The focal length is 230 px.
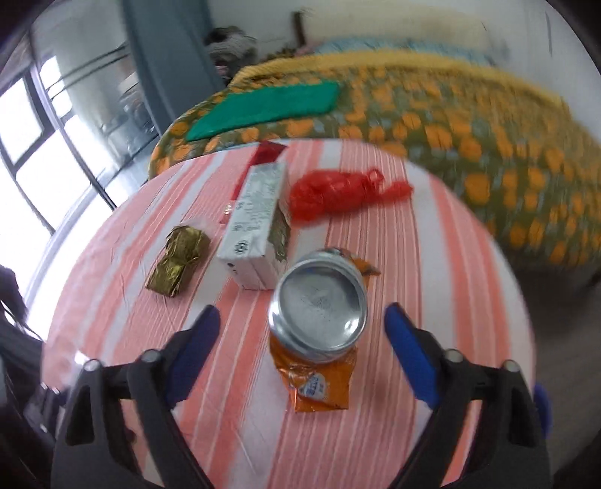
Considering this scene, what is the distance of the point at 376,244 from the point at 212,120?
50.0 cm

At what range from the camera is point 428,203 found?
0.724 feet

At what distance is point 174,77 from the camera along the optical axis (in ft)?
3.679

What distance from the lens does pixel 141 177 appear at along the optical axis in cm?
176.6

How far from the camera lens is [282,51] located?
163.8cm

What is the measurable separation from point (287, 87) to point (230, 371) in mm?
699

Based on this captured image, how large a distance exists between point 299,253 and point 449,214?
0.534 ft

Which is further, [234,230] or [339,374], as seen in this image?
[234,230]

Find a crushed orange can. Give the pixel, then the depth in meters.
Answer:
(319, 312), 0.105 meters

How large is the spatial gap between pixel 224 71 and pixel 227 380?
2221 mm

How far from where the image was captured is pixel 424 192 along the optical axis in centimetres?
23.1

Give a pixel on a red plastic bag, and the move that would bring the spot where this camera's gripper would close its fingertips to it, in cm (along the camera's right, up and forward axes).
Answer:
(338,194), offset (3.5, 8.7, 8.2)

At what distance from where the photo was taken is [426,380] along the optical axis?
0.213ft

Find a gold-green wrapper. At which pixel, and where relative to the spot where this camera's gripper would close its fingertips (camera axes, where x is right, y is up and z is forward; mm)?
(178, 263), offset (-121, 21, 76)

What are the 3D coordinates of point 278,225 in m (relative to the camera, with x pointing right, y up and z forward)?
(-0.018, 0.019, 0.190)

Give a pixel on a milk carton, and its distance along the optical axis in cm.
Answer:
(255, 226), 17.3 cm

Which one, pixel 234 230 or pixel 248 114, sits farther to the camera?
pixel 248 114

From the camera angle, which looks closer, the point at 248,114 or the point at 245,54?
the point at 248,114

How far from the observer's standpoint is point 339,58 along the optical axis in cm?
73.4

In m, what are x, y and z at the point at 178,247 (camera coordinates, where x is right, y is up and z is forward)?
(-0.122, 0.001, 0.209)

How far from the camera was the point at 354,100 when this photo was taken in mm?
422
